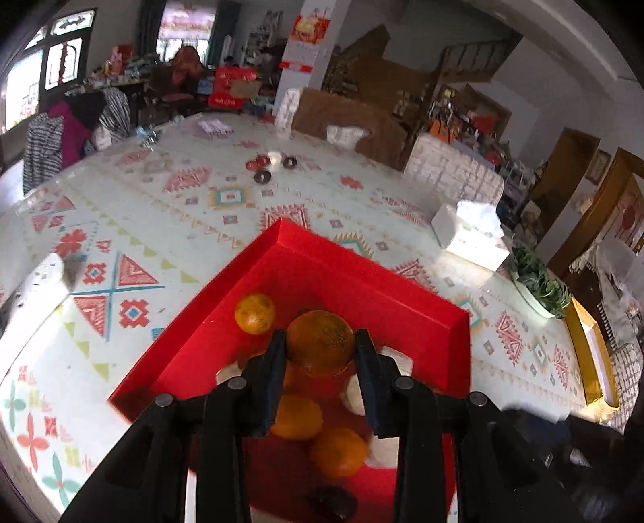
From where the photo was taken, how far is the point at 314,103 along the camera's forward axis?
74.0cm

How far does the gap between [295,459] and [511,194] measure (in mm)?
4293

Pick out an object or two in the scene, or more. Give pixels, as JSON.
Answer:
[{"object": "white pillar", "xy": [305, 48]}]

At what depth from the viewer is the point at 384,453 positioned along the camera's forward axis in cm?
12.3

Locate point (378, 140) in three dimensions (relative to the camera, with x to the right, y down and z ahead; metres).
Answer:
(0.200, -0.455, 0.762)

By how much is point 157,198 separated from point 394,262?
34.2cm

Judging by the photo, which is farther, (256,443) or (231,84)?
(231,84)

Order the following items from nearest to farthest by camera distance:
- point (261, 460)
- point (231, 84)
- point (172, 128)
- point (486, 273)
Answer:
point (261, 460) → point (486, 273) → point (172, 128) → point (231, 84)

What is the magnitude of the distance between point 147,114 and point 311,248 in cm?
335.1

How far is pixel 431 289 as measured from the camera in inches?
11.95

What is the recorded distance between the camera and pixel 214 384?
15.5 cm

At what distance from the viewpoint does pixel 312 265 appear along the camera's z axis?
0.267 m

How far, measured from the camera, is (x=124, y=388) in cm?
10.6

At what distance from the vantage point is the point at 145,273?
7.94 inches

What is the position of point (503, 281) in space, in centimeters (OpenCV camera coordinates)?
(35.5, 2.1, 38.8)

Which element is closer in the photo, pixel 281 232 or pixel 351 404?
pixel 351 404

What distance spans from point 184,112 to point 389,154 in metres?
2.967

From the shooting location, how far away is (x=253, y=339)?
190 millimetres
